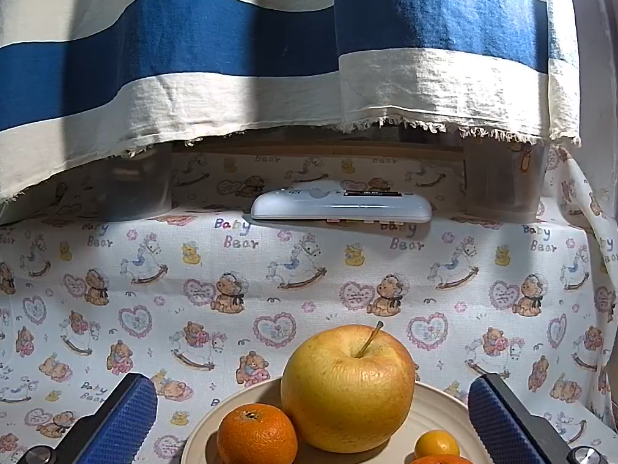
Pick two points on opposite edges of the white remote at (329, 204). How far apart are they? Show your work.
Real size ≈ 13.6 cm
Endpoints: (254, 202), (431, 207)
Apparent size = √((431 − 254)² + (207 − 202)²) = 177 px
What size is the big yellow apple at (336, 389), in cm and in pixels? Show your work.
Real size ≈ 8.3 cm
Endpoints: (280, 389), (413, 389)
Apparent size = 413 − 280 = 133 px
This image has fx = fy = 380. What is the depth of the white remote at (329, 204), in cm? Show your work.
Distance from the camera = focal length × real size / apparent size = 380 × 13.6 / 177 = 29.2 cm
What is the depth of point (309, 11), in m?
0.28
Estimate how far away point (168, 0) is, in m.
0.19
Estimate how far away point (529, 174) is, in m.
0.28
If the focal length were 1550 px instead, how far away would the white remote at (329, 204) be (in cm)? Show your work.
Distance from the camera = focal length × real size / apparent size = 1550 × 13.6 / 177 = 119.1 cm
